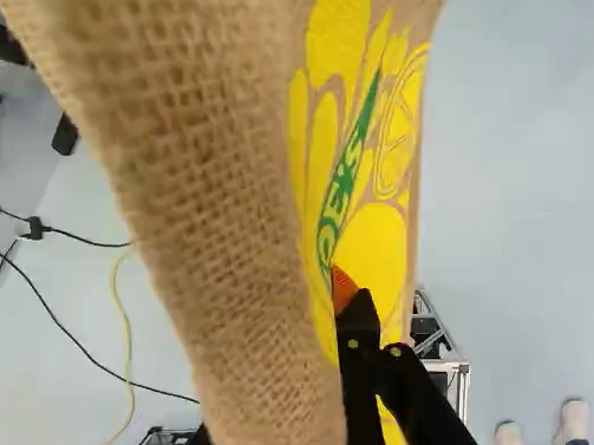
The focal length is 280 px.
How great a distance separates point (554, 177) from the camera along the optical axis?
3.045 ft

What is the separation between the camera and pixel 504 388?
1.084 m

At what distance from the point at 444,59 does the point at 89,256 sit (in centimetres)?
168.5

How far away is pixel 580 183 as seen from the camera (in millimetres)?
912

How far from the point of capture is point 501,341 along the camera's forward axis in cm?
105.9

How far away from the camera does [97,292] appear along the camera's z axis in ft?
4.630

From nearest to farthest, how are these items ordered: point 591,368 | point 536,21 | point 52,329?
point 536,21
point 591,368
point 52,329

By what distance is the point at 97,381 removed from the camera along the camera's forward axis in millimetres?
1501

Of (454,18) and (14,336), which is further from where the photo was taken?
(14,336)

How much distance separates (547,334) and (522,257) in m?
0.353

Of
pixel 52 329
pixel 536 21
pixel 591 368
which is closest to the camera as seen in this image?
pixel 536 21

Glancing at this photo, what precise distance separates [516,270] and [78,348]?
204.1 centimetres

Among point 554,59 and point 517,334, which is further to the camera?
point 517,334

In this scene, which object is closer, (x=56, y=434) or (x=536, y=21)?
(x=536, y=21)

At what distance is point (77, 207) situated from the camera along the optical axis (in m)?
1.355

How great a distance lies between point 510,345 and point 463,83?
1.054 meters

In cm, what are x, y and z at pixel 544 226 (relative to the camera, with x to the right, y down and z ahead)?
(94.0, 1.2, 96.0)

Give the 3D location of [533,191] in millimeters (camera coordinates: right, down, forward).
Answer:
(878, -116, 951)

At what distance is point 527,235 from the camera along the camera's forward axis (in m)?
0.979

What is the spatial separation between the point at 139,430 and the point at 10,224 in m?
1.187

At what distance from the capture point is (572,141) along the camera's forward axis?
0.897 meters

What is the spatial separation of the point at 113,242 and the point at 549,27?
1888 millimetres

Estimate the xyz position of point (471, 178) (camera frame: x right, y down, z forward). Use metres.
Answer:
(0.654, -0.165, 0.990)
